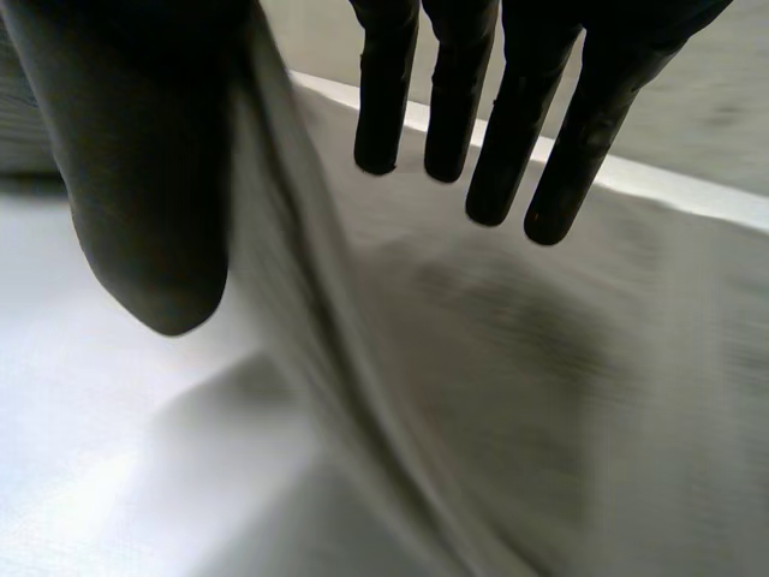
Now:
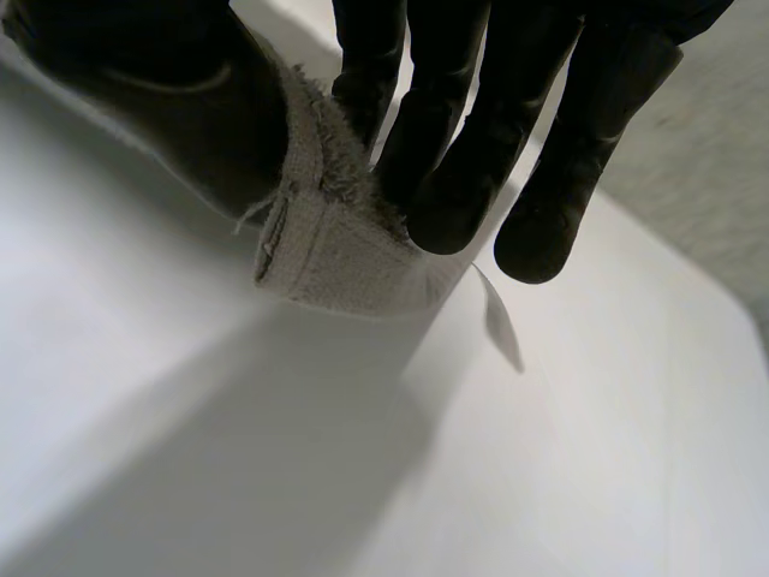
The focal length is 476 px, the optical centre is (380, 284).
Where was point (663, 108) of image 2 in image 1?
out of view
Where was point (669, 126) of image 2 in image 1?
out of view
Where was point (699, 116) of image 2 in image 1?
out of view
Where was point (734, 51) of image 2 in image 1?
out of view
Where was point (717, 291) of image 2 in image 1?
out of view
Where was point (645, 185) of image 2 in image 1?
out of view
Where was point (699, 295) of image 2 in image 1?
out of view
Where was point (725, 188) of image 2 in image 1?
out of view
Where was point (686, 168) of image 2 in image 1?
out of view
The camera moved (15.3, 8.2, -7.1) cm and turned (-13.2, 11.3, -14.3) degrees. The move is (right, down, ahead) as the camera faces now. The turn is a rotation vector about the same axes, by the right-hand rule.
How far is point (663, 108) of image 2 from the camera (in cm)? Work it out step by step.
In image 1: out of view, so can't triangulate
Depth ≈ 56.4 cm
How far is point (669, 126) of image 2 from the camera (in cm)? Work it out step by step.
In image 1: out of view, so can't triangulate
Depth ≈ 56.9 cm
